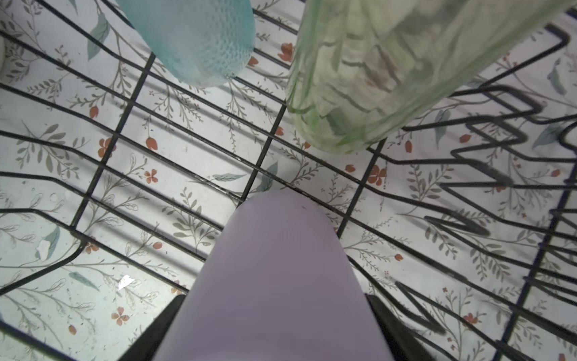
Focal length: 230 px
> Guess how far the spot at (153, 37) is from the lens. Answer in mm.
around 121 millimeters
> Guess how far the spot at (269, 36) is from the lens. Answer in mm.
around 198 millimeters
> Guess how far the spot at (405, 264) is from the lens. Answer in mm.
around 202 millimeters
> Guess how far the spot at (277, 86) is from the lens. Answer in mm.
around 198 millimeters
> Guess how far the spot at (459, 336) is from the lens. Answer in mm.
around 203 millimeters
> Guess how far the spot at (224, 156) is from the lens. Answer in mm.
around 194 millimeters
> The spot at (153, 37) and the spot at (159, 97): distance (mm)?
around 81 millimeters
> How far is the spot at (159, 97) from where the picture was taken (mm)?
around 192 millimeters
